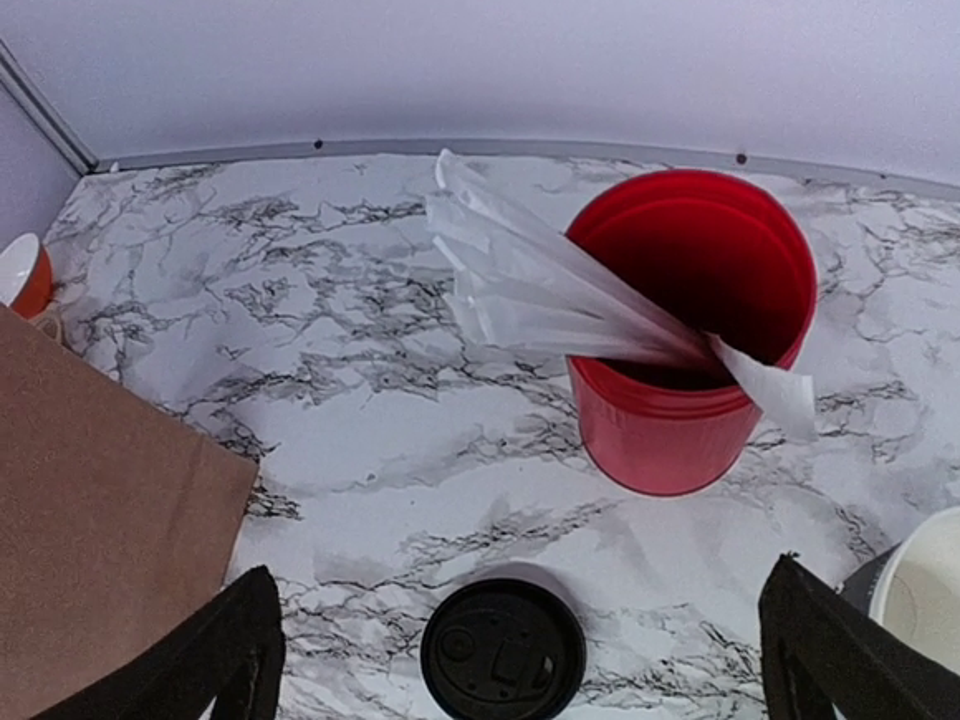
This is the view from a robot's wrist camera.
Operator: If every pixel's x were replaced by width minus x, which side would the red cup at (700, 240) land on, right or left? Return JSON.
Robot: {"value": "left"}
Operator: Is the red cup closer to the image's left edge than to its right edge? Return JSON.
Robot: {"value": "no"}
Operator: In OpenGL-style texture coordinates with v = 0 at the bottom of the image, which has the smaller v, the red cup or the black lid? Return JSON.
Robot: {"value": "the black lid"}
